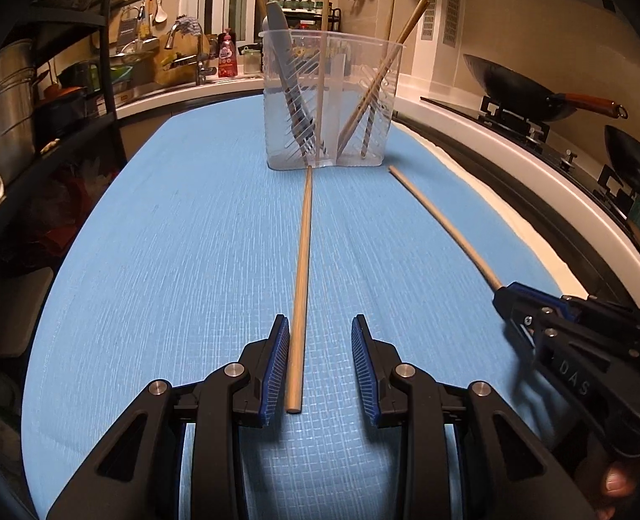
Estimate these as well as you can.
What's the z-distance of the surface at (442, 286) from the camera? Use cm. 15.8cm
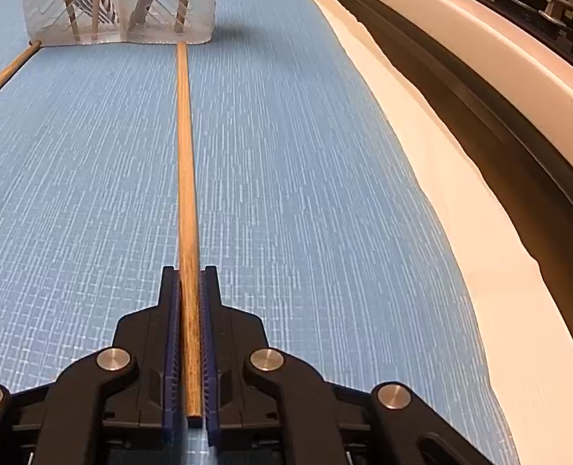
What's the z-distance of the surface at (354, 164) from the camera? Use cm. 19.6cm
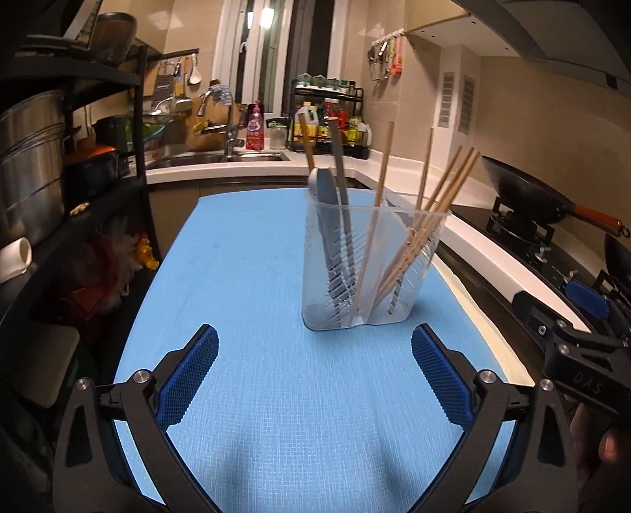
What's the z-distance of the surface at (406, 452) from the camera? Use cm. 15.0cm
